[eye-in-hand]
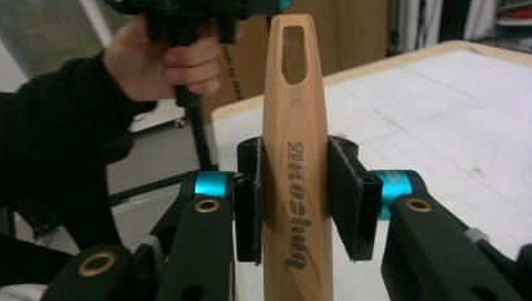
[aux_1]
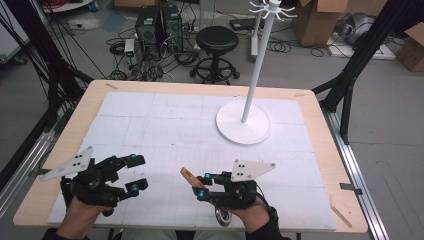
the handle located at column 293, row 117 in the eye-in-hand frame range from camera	9.6 cm.
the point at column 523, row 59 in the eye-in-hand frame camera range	46.4 cm.
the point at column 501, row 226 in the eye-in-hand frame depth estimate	22.3 cm.
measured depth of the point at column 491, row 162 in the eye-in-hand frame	28.4 cm.
